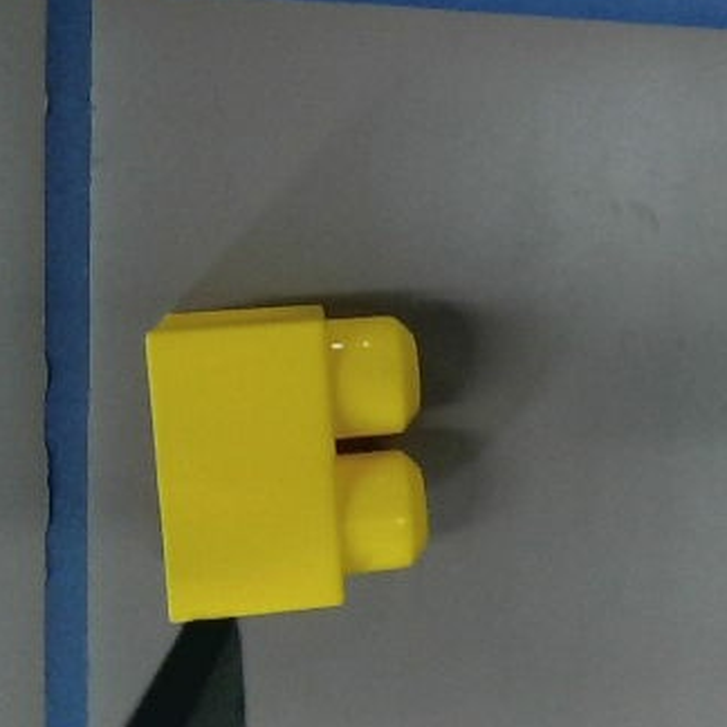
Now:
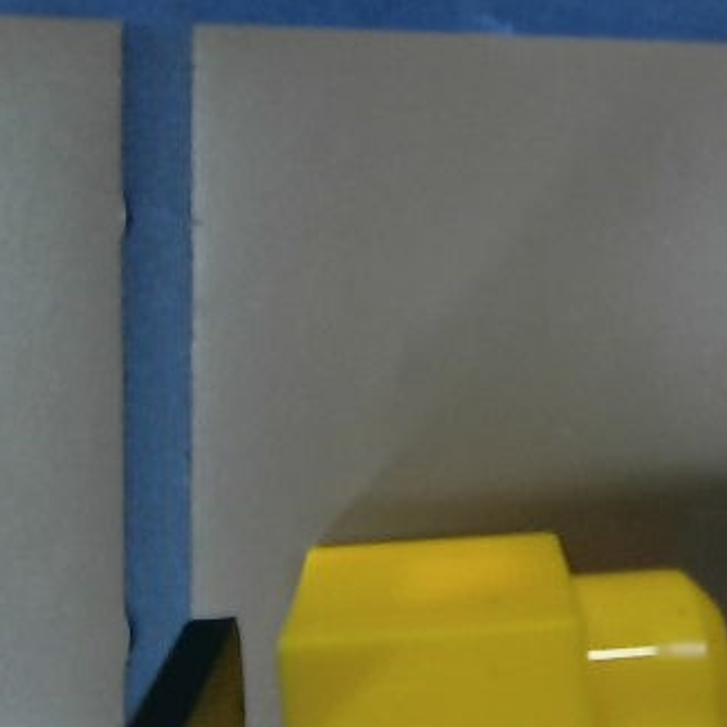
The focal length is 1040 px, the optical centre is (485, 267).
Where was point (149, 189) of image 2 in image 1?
[63, 88]
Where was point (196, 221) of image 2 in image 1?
[93, 108]
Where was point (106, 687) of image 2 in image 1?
[31, 408]
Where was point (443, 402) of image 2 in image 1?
[250, 224]
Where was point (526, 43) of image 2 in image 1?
[300, 4]
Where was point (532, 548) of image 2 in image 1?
[304, 307]
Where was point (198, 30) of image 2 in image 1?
out of view
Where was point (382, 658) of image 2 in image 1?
[207, 343]
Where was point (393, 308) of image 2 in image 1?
[219, 165]
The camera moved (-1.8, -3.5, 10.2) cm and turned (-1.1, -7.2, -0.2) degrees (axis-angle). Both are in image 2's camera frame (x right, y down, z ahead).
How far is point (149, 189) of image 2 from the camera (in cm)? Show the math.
Same point in image 1: (63, 88)
Lens distortion: small
Corrected for the turn = (63, 88) rotated by (1.1, 7.2, 0.2) degrees = (208, 74)
Disparity in y = 74 − 189 = -115 px
Pixels from centre = 74 − 267 = -193 px
Depth = (focal length × move down − pixels from centre × move ahead) / disparity = (1040 × (-3.5) − (-193) × 10.2) / (-115) = (-3640 − (-1968.6)) / (-115) = -1671.4 / (-115) = 14.5 cm
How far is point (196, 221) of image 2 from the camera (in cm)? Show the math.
Same point in image 1: (93, 108)
Lens distortion: small
Corrected for the turn = (93, 108) rotated by (1.1, 7.2, 0.2) degrees = (236, 93)
Disparity in y = 93 − 221 = -128 px
Pixels from centre = 93 − 267 = -174 px
Depth = (focal length × move down − pixels from centre × move ahead) / disparity = (1040 × (-3.5) − (-174) × 10.2) / (-128) = (-3640 − (-1774.8)) / (-128) = -1865.2 / (-128) = 14.6 cm
